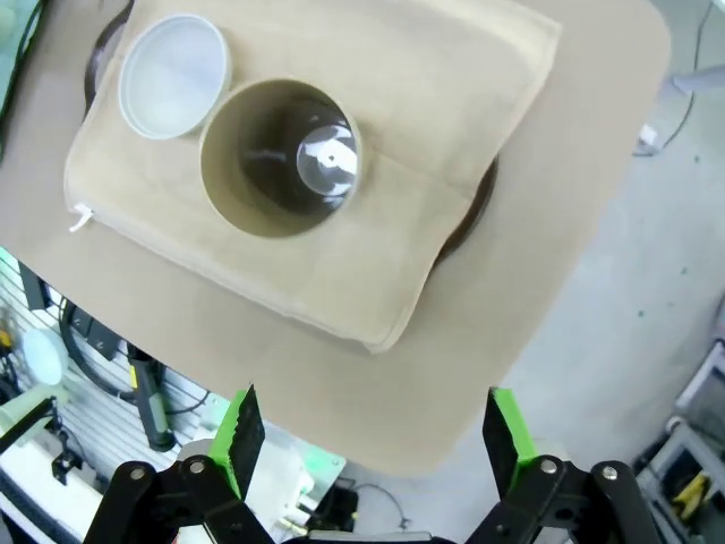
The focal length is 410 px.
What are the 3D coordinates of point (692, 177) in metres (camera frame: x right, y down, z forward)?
(1.158, -0.371, 1.103)

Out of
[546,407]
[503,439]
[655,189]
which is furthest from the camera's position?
[546,407]

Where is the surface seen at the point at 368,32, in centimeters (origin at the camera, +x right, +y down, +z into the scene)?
(0.1, -21.0, 30.4)

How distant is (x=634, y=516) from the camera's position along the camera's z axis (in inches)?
2.62

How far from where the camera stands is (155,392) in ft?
1.929

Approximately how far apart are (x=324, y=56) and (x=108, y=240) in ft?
1.004

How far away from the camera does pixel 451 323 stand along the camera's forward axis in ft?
1.249

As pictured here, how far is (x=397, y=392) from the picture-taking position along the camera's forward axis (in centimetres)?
40.8

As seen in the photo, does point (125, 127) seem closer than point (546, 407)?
Yes

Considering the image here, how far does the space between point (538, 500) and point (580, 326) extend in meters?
1.427

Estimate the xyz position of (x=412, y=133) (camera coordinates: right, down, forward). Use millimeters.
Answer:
(38, -123, 325)

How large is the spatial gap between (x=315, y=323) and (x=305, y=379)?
0.222 feet

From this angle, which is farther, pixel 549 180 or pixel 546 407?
pixel 546 407

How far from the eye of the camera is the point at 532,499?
7.8cm

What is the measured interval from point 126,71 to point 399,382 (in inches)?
15.79

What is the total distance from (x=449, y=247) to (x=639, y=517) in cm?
29.8

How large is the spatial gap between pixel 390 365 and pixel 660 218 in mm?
1291

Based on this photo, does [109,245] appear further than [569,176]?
Yes

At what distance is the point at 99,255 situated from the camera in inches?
15.91

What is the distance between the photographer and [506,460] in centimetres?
10.3

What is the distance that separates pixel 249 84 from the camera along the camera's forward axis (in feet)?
0.603

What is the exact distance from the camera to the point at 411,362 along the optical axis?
0.396 m

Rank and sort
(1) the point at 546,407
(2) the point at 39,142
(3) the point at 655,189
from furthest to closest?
(1) the point at 546,407
(3) the point at 655,189
(2) the point at 39,142
